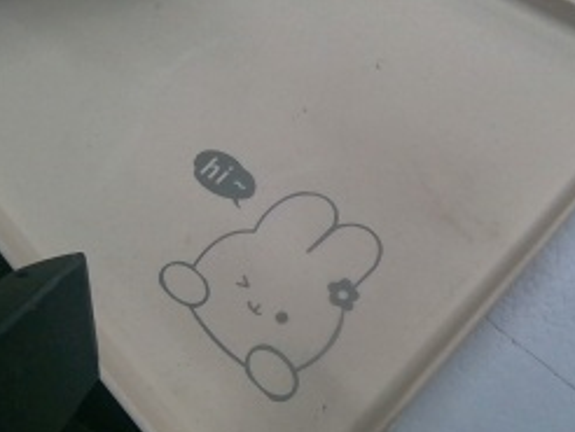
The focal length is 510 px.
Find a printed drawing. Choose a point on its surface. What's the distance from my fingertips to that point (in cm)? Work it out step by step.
Where the fingertips would meet: pixel (338, 269), depth ≈ 11.2 cm
Printed drawing: pixel (267, 290), depth ≈ 18.7 cm
Forward = object depth - fingertip depth = 18.7 - 11.2 = 7.5 cm
Right of the fingertips ≈ -2.0 cm
Down from the fingertips ≈ 1.2 cm
Distance = sqrt(forward^2 + right^2 + down^2) = sqrt(7.5^2 + (-2.0)^2 + 1.2^2) = 7.9 cm
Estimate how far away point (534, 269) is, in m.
0.191
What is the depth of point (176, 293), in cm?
18.8
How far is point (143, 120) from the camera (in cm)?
23.1
